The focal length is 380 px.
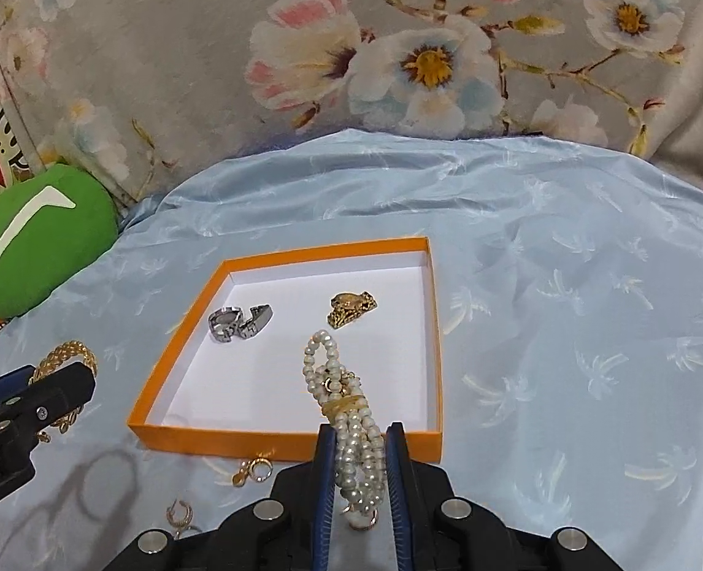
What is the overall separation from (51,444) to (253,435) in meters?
0.233

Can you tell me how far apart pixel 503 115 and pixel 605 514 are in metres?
0.534

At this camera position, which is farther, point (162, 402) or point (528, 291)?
point (528, 291)

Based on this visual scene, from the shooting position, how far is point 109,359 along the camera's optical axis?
333mm

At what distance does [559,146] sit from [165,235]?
0.607 metres

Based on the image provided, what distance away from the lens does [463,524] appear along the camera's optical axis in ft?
0.211

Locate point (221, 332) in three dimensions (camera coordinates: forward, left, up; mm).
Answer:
(318, 113, -38)

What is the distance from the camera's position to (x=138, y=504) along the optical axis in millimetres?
193

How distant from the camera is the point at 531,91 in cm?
46.0

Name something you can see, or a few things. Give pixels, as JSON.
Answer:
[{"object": "pearl bracelet", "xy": [344, 398]}]

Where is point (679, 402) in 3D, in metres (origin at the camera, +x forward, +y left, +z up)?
(0.180, -0.226, -0.069)

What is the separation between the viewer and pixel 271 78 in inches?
19.61

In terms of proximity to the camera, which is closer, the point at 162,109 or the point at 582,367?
the point at 582,367

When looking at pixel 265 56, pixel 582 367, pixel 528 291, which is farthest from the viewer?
pixel 265 56

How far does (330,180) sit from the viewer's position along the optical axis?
1.622ft

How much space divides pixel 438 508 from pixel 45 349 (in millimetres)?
529

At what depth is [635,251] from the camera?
13.04 inches

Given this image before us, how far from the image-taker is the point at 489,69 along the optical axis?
450mm
